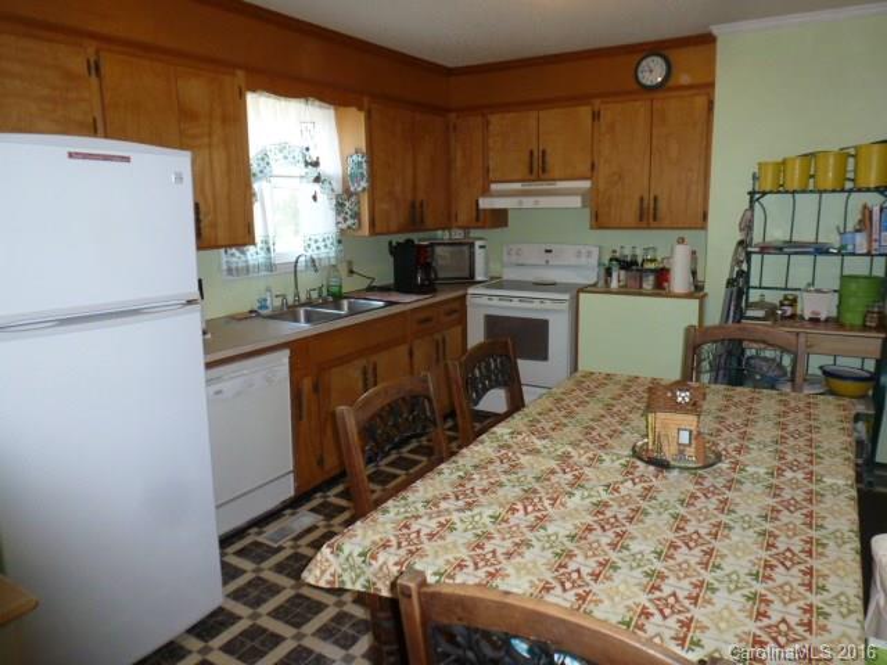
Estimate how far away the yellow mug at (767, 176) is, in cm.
339.5
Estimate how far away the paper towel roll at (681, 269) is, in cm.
378.9
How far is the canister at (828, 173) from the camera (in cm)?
323.8
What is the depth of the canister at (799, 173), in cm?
328.6
